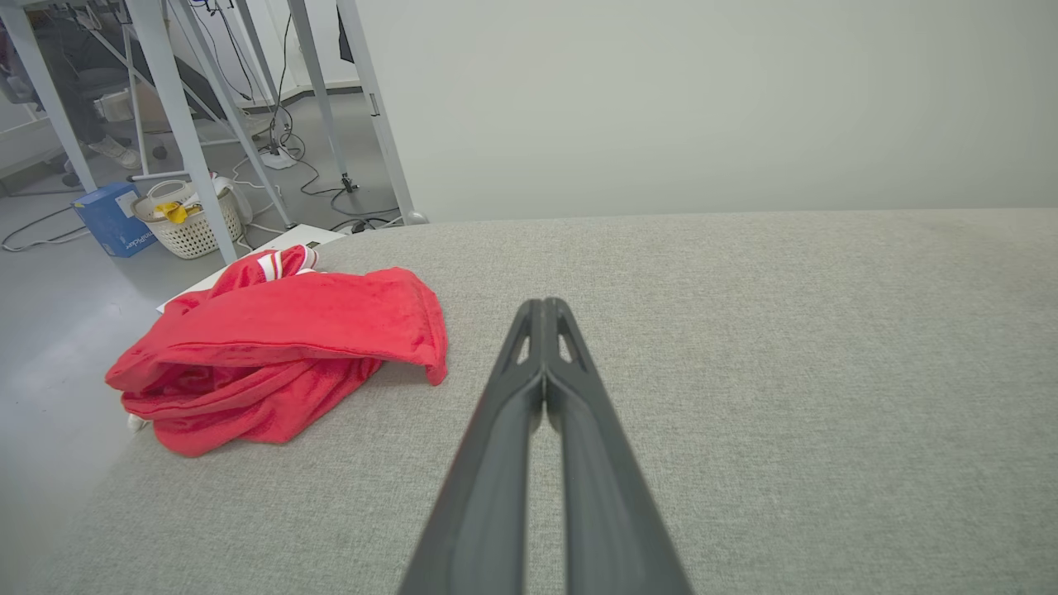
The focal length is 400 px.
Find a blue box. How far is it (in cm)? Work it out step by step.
Position in the image: (122, 234)
Opposite edges: (100, 189), (133, 254)
Size in pixels = √((133 - 100)² + (254 - 189)²) = 73 px
Physical size ≈ 19.5 cm
Depth = focal length · physical size / size in pixels = 400 · 19.5 / 73 = 106.8 cm
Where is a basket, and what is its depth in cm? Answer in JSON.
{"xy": [188, 240], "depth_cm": 105.1}
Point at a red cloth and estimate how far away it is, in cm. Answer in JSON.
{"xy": [259, 349], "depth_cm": 22.0}
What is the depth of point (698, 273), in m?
0.322
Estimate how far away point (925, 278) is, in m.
0.297
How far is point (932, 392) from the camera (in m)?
0.221
